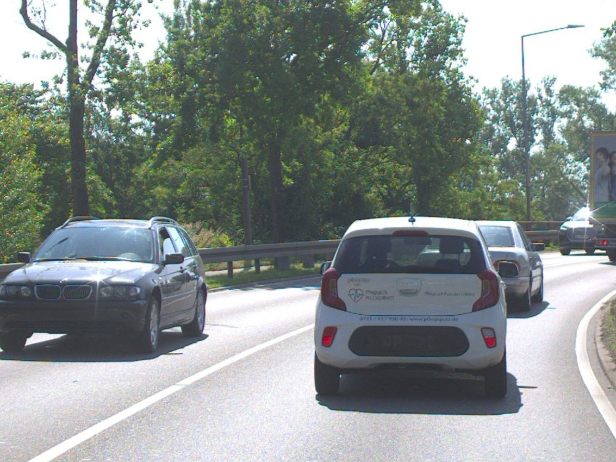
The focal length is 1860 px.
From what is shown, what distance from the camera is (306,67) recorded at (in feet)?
147

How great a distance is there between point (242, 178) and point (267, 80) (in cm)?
1331

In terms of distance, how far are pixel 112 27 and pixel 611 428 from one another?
20.5 meters

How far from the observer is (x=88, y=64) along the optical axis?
32591 millimetres

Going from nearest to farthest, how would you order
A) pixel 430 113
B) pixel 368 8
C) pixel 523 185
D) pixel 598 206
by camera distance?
pixel 368 8 < pixel 598 206 < pixel 430 113 < pixel 523 185

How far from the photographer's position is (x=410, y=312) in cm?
1462

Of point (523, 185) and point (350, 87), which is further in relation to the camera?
point (523, 185)

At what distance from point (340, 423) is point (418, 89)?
158 ft

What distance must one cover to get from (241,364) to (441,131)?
42101mm

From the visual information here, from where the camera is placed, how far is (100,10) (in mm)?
33390

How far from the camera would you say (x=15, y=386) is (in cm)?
1605

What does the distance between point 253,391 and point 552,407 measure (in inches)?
108

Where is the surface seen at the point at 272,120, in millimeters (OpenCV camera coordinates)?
(-865, -2677, 45404)

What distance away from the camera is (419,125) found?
6046 centimetres

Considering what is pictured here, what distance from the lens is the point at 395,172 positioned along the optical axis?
62.7 m

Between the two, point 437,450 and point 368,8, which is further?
point 368,8

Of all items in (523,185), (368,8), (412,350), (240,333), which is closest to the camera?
(412,350)

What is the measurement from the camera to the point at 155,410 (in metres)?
14.3

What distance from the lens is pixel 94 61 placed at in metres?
33.5

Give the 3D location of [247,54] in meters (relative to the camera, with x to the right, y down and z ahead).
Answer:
(-1.35, -3.96, 41.96)

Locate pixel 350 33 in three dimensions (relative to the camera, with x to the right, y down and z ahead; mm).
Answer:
(1026, -4745, 45026)

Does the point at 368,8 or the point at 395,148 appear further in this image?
the point at 395,148

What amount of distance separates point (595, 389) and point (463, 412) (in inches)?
90.7
